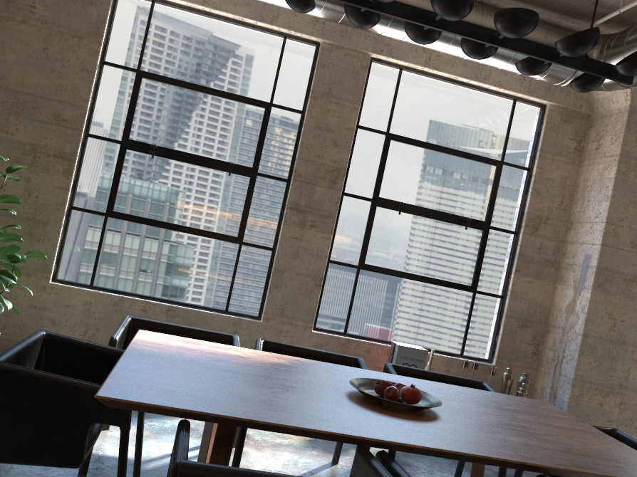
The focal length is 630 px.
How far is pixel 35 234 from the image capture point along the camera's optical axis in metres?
5.23

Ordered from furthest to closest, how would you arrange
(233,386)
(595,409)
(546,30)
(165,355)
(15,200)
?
(595,409) > (546,30) > (15,200) > (165,355) > (233,386)

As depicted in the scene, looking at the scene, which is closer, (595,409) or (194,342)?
(194,342)

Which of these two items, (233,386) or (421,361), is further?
(421,361)

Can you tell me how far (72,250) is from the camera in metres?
5.35

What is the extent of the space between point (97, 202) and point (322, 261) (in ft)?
6.52

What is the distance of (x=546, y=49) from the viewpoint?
3022 mm

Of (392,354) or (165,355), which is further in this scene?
(392,354)

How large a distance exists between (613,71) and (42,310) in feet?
14.9

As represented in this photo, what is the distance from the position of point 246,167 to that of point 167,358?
116 inches

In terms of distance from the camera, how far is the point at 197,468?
1744mm

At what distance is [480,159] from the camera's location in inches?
233

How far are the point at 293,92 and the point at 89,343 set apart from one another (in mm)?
3288

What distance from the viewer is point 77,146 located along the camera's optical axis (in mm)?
5263

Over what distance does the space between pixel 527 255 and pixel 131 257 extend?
3620 millimetres

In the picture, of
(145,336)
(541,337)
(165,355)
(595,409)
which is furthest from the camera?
(541,337)

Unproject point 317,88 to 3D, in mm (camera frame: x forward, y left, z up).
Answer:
(5583, 9, 1326)

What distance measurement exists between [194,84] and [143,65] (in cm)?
45

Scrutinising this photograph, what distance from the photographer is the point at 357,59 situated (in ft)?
18.5

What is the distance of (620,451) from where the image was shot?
9.39 ft

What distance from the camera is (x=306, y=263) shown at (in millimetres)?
5608

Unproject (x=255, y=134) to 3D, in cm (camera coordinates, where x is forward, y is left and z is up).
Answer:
(557, 55, 91)

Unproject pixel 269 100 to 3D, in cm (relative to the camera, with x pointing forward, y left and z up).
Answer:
(559, 43, 122)
